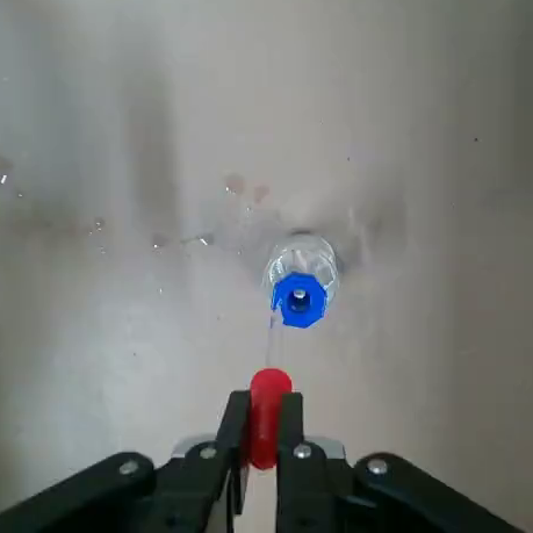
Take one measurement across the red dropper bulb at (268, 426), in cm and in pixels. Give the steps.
True size ≈ 3.4 cm
Opposite edges: (267, 470), (271, 369)
Size in the image = √((271 − 267)² + (470 − 369)²) = 101 px
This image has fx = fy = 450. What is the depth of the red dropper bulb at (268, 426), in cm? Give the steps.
Depth = focal length × true size ÷ size in the image = 450 × 3.4 ÷ 101 = 15.1 cm
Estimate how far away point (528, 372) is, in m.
0.400
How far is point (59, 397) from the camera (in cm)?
43.8
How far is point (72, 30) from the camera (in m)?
0.366
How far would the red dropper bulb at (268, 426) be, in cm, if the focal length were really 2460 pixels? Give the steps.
Depth = focal length × true size ÷ size in the image = 2460 × 3.4 ÷ 101 = 82.8 cm
